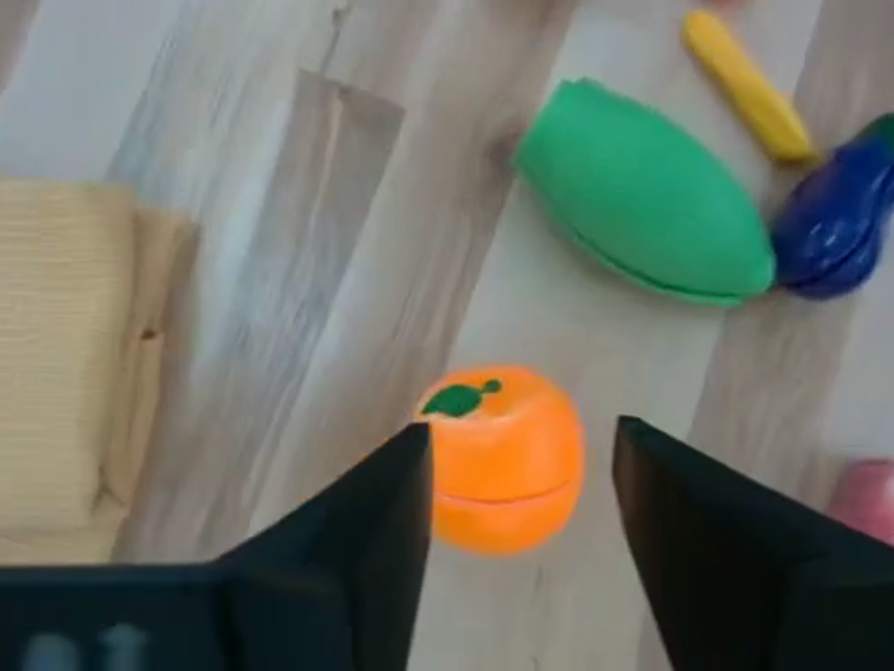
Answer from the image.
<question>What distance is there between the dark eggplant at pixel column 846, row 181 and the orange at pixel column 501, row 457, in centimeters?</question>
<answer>14.5</answer>
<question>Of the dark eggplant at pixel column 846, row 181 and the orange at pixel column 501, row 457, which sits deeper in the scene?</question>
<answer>dark eggplant</answer>
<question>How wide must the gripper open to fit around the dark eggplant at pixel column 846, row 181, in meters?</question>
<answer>0.029</answer>
